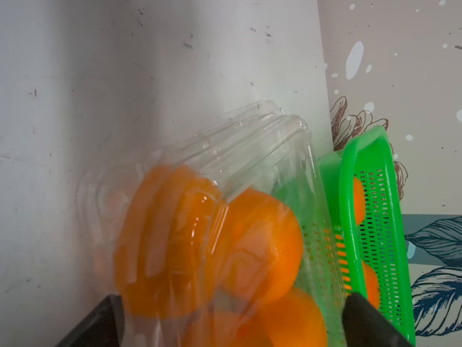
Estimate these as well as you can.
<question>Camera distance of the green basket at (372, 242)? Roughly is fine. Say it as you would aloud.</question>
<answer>forty-five centimetres</answer>
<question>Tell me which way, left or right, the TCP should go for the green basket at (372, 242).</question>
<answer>right</answer>
